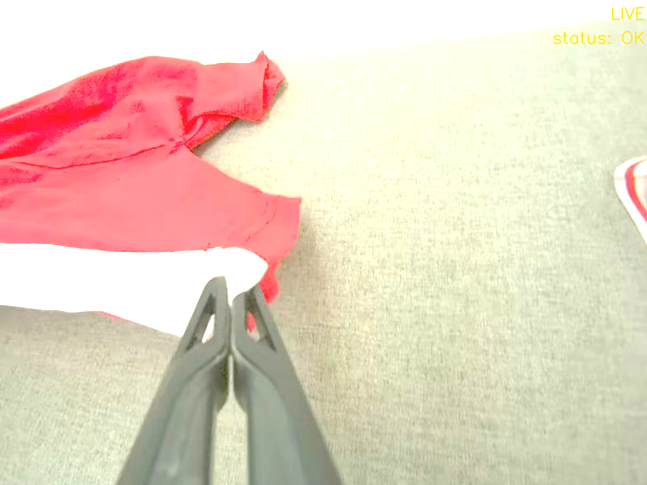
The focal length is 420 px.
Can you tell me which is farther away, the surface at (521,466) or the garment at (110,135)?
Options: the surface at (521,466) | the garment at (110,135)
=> the garment at (110,135)
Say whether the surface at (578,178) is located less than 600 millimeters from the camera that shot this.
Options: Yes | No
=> Yes
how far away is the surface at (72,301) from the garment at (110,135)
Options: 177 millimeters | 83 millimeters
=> 177 millimeters
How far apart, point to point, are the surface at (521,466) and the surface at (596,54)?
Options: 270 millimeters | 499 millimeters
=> 270 millimeters
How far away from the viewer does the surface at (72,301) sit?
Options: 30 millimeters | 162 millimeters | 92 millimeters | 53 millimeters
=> 162 millimeters
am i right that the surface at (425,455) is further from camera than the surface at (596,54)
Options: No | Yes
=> No
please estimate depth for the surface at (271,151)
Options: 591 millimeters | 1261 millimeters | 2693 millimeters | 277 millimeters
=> 277 millimeters
